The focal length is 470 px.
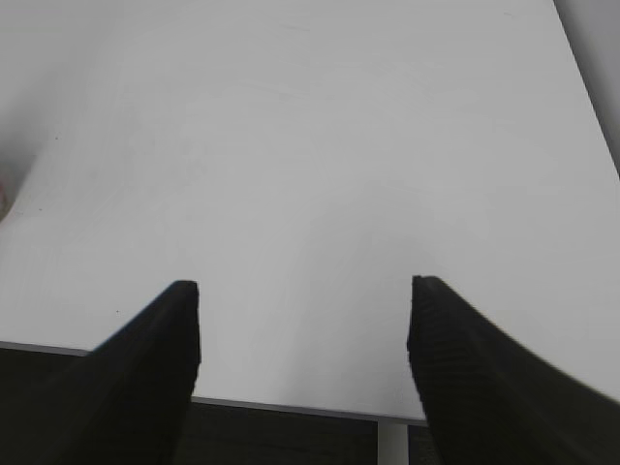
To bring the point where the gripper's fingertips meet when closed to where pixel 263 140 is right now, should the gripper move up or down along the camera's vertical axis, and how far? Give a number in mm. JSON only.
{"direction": "up", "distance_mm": 95}

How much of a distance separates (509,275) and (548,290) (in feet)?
0.10

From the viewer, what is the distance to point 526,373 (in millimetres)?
77

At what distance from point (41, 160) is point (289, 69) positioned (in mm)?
252

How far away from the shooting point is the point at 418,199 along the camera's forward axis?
0.42 meters

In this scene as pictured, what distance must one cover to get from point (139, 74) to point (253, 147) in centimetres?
15.2

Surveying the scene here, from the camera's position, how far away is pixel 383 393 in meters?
0.33

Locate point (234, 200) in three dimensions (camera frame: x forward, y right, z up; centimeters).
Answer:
(40.8, -6.6, 1.3)

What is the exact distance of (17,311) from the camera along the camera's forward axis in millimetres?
346

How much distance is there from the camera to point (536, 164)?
0.45 meters

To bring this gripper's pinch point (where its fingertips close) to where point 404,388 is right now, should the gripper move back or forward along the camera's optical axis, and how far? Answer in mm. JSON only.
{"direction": "forward", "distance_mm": 206}

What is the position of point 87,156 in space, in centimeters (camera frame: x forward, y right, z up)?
(42.6, -20.0, 5.2)

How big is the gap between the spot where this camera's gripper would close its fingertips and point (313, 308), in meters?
0.24

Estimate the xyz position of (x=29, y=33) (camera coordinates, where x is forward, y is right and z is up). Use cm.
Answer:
(51.1, -30.2, 19.4)

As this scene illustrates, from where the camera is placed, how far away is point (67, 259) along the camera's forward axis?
0.37m

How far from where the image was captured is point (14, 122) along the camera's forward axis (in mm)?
443

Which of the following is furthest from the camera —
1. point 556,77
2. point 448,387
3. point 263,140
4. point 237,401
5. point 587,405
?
point 556,77

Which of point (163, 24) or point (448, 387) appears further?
point (163, 24)

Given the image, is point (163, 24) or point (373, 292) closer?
point (373, 292)

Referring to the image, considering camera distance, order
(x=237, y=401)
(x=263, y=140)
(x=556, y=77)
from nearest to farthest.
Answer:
(x=237, y=401) < (x=263, y=140) < (x=556, y=77)

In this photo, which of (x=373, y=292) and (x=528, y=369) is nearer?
(x=528, y=369)

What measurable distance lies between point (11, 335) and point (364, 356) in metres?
0.25

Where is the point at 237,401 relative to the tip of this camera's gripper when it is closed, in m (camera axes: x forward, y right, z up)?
(0.197, -0.048, -0.099)

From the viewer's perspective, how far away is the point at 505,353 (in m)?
0.08

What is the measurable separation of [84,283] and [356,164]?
24.5 cm

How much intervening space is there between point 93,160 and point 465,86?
0.37 meters

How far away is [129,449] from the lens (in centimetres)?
7.6
